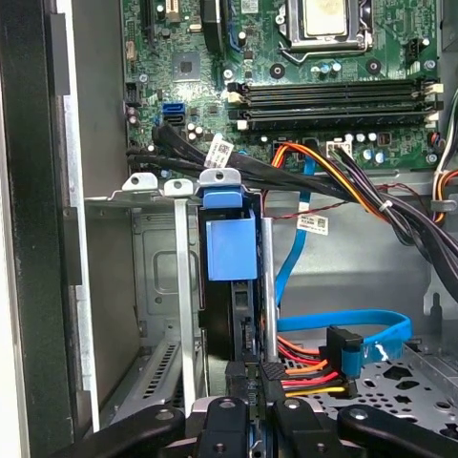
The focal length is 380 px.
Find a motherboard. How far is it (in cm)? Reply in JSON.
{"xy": [261, 73], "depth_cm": 29.6}
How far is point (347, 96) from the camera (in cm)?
28.8
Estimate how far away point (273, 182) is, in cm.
24.2
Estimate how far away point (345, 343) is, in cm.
16.7
